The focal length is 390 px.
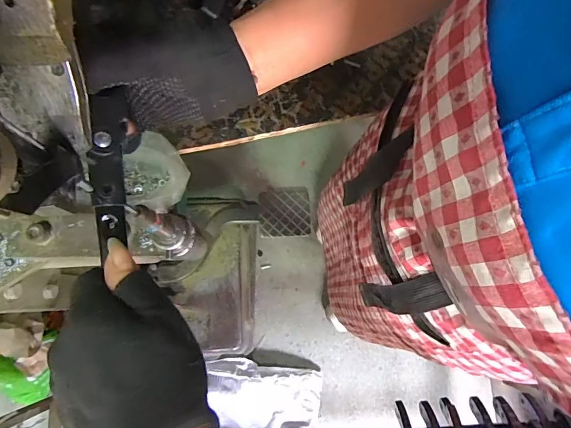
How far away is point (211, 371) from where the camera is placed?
1105 mm

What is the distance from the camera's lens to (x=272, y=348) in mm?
1178

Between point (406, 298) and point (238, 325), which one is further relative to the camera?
point (238, 325)

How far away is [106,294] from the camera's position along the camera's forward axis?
219 millimetres

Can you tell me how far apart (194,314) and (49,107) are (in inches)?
38.71

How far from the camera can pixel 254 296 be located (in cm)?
118.0

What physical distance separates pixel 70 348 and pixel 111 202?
0.085m

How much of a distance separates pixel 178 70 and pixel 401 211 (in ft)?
0.702

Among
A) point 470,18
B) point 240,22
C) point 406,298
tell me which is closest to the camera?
point 470,18

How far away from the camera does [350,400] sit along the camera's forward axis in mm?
1139

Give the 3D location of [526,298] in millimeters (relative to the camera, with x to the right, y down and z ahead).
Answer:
(95, 33, 155)

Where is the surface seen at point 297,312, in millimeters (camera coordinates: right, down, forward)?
(35, 301, 1201)

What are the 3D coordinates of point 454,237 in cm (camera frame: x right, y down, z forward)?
(8.1, 1.1, 18.8)

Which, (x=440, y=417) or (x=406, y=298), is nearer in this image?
(x=406, y=298)

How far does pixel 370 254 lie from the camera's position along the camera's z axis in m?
0.463

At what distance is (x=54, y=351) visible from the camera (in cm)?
20.8

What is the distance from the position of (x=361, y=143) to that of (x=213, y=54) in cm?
35.9

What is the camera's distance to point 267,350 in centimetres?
117.6

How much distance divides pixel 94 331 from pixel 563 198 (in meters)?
0.219

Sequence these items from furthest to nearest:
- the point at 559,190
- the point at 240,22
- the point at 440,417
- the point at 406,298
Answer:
1. the point at 440,417
2. the point at 406,298
3. the point at 240,22
4. the point at 559,190

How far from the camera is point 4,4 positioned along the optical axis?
14.4 cm

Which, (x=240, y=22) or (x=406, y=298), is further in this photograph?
(x=406, y=298)

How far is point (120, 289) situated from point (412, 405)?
108.2cm
